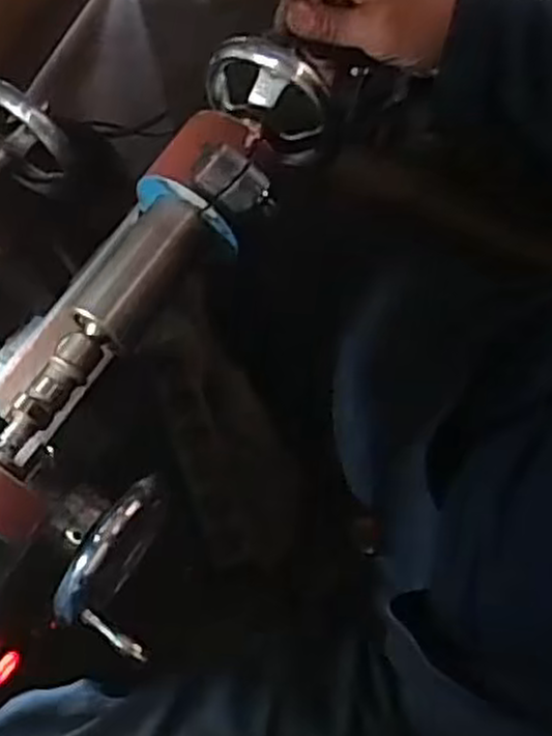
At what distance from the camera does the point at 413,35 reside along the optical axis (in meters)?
0.50

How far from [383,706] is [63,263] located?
2.264 feet

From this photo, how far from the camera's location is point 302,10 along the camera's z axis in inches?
20.09

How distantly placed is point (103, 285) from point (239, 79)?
0.17 metres

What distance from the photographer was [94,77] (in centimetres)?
132.9

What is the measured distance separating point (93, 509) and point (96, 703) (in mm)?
131

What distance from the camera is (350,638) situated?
1.886 feet

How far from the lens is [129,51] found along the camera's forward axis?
52.73 inches

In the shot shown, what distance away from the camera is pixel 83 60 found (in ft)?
4.35

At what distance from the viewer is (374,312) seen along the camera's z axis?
2.027ft

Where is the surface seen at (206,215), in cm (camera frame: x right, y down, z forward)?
(-4.5, -9.6, 49.7)

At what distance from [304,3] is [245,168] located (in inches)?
4.72

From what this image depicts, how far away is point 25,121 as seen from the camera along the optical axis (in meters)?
0.62

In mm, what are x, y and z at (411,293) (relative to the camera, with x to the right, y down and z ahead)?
(97, -56, 609)

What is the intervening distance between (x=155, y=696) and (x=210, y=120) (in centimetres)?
36.6

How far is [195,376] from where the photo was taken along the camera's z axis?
999mm

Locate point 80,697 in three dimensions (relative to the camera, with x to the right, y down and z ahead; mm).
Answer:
(-136, 223, 545)
